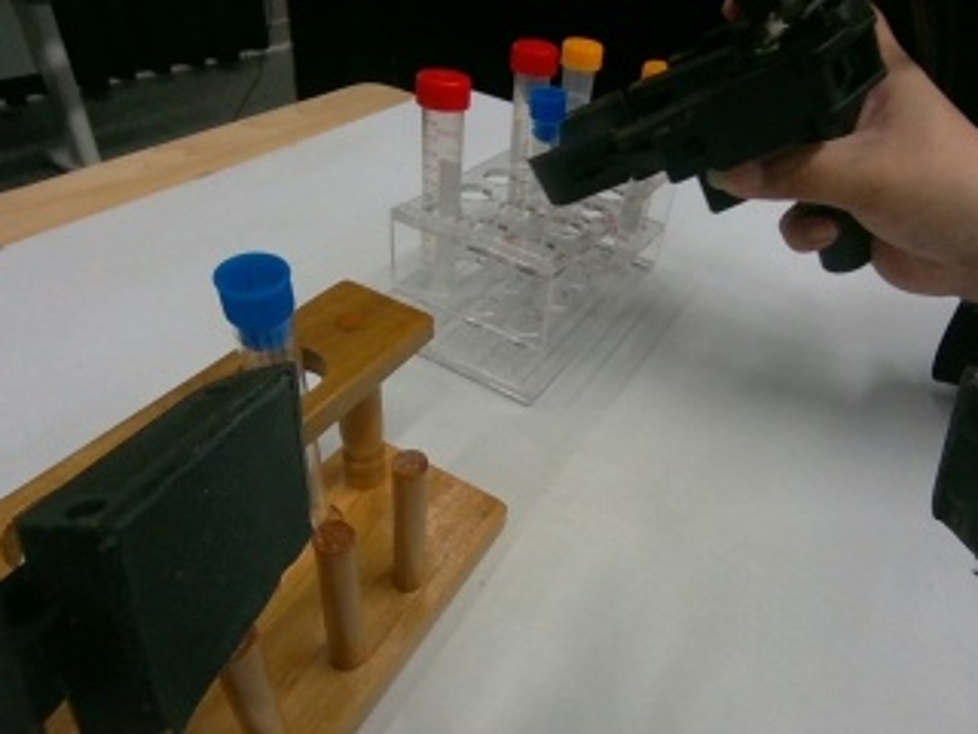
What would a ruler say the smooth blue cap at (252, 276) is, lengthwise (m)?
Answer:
0.022 m.
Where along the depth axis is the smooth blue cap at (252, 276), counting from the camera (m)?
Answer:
0.149 m.
